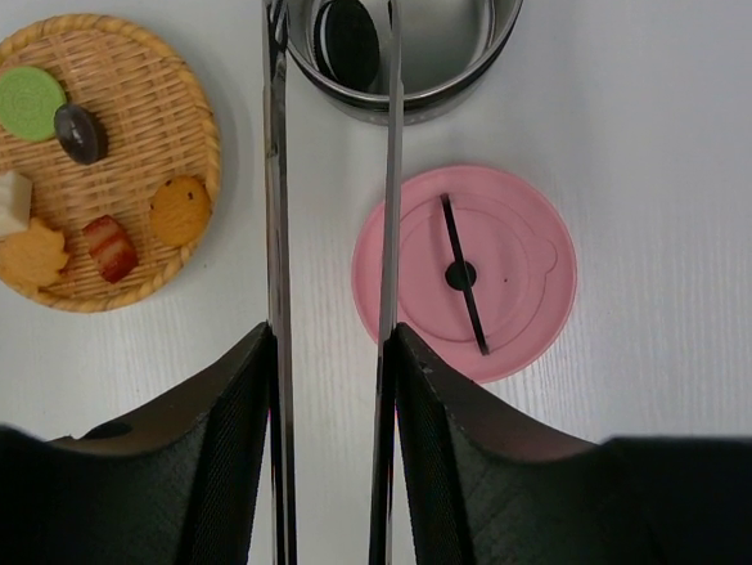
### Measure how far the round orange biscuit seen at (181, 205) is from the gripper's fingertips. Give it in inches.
About 6.7in from the round orange biscuit seen at (181, 205).

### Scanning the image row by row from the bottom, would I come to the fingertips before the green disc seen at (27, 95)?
Yes.

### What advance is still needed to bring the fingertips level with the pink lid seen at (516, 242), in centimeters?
Estimated 10.4cm.

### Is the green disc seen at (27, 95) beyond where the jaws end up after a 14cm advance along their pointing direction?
yes

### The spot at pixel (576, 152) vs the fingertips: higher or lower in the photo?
The spot at pixel (576, 152) is higher in the photo.

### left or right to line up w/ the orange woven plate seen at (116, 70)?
Left for the orange woven plate seen at (116, 70).

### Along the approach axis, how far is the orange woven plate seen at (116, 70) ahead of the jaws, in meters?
Looks like 0.201m.

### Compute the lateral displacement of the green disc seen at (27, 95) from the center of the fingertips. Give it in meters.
Maybe 0.187m left.

